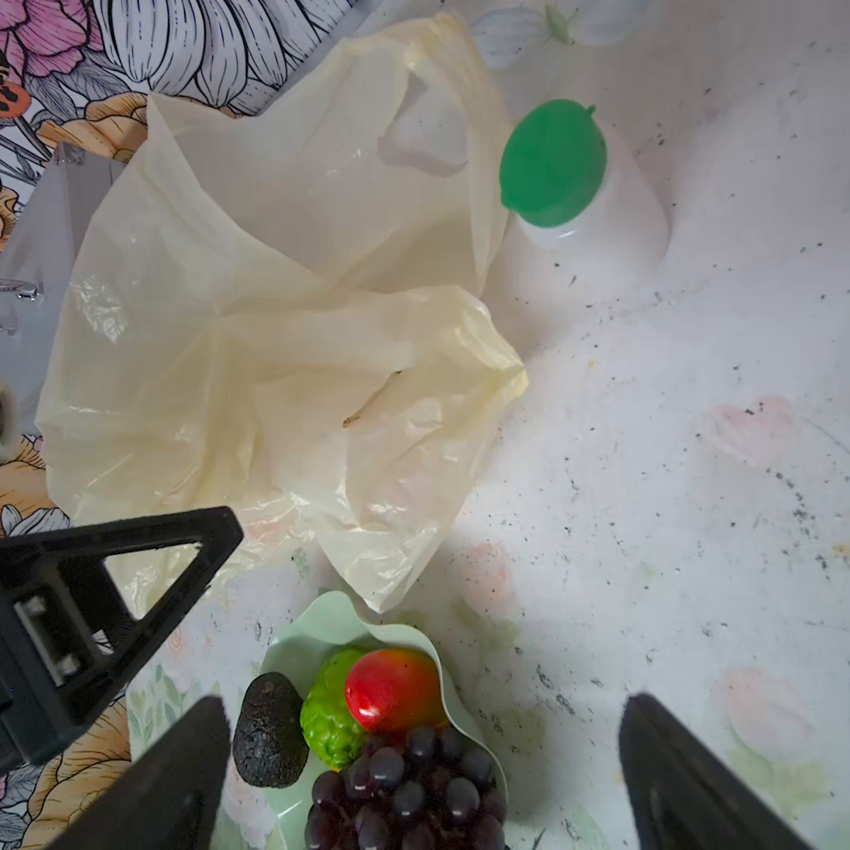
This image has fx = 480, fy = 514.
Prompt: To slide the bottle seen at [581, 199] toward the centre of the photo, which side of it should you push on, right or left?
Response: right

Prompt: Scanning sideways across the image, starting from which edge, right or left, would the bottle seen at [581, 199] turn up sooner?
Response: right

